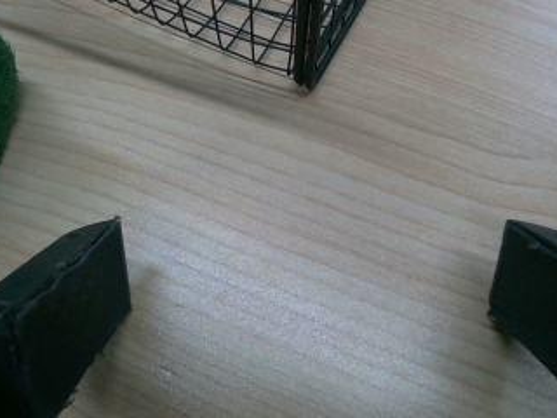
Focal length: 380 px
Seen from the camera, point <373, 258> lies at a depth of 101 millimetres.
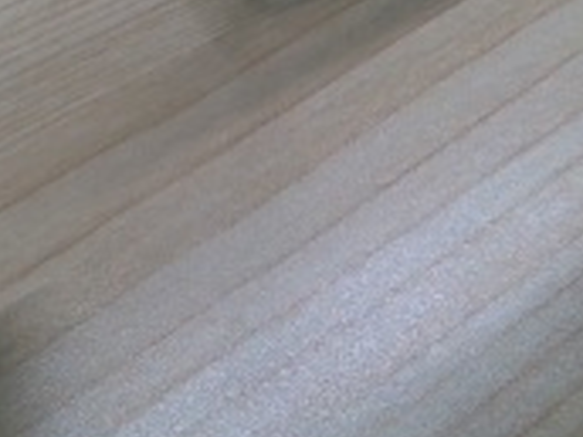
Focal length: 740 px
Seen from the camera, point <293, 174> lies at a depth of 114 millimetres.
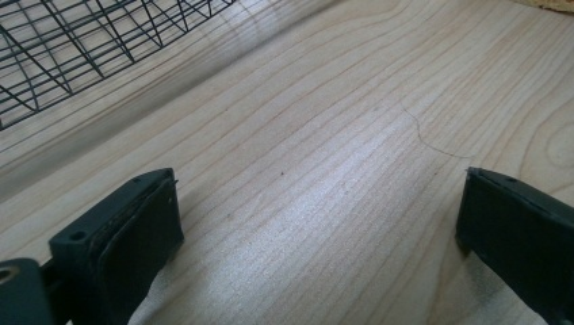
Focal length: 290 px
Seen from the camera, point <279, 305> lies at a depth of 87 millimetres.
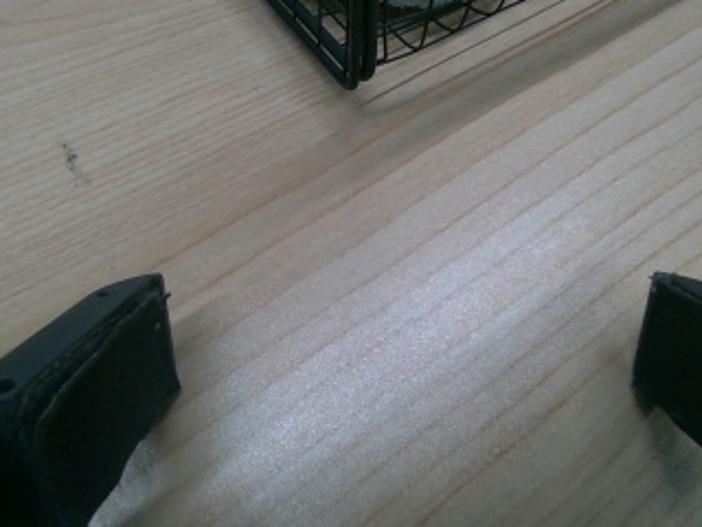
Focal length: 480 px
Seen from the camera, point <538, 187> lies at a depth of 117 millimetres.
